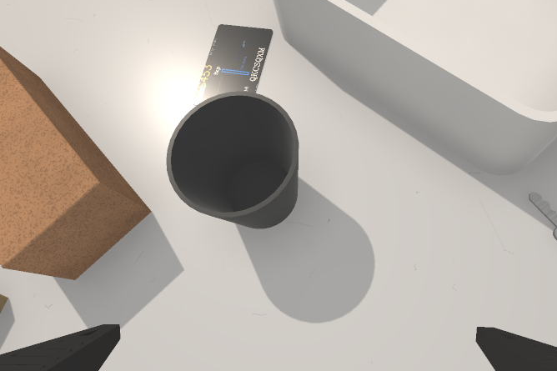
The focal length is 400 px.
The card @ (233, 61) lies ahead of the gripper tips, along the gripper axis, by 26.9cm.
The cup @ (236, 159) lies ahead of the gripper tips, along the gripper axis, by 20.8cm.
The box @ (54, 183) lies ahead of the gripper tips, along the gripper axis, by 15.9cm.
